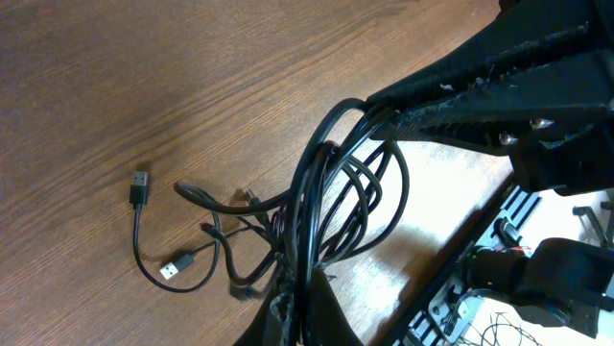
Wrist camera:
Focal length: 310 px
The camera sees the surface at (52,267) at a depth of 25.5 cm.
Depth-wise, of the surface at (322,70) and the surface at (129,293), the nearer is the surface at (129,293).
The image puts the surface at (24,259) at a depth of 24.8 cm.
